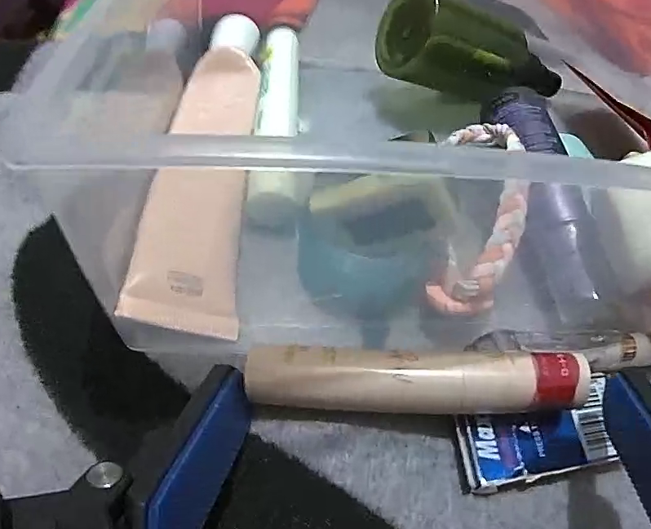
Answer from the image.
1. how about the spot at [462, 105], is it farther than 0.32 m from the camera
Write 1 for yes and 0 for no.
0
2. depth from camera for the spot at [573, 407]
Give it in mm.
111 mm
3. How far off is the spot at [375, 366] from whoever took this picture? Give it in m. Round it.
0.11 m
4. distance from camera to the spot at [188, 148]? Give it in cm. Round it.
7 cm
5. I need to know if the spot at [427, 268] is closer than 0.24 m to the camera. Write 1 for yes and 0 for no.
1
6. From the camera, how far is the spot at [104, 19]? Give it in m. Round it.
0.10 m
